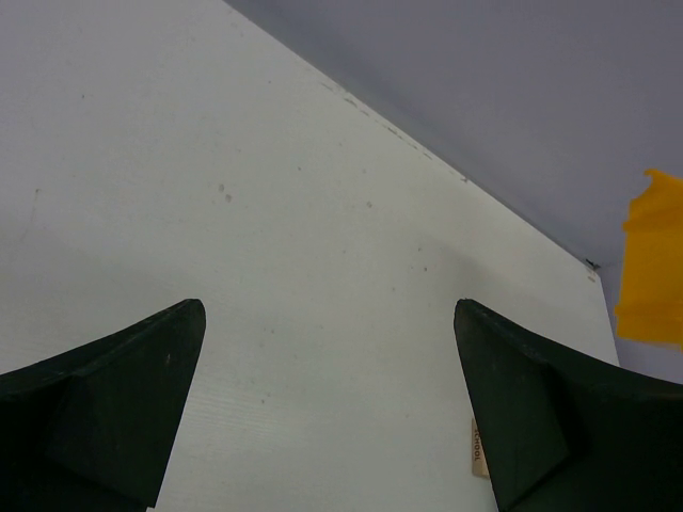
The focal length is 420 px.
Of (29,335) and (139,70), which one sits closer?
(29,335)

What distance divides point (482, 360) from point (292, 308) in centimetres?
27.5

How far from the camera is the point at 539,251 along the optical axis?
2.436 feet

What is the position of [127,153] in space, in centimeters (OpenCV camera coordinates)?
(-17.9, -8.6, 33.4)

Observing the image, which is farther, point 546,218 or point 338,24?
point 546,218

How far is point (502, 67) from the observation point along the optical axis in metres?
0.54

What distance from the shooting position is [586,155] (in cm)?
65.3

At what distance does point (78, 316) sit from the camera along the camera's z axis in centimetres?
27.5

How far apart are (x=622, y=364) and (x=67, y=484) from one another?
0.95 meters

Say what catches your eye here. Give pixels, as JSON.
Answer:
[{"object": "small paper label", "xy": [476, 448]}]

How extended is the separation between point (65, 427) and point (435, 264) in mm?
489

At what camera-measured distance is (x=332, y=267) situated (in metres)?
0.43

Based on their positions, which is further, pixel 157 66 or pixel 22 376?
pixel 157 66

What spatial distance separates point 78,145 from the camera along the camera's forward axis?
31.2cm

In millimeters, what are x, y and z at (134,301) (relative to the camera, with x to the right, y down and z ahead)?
(-155, 31, 300)

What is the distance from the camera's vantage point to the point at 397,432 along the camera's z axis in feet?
1.33

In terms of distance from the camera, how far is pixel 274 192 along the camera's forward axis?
414mm

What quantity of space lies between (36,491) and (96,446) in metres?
0.01
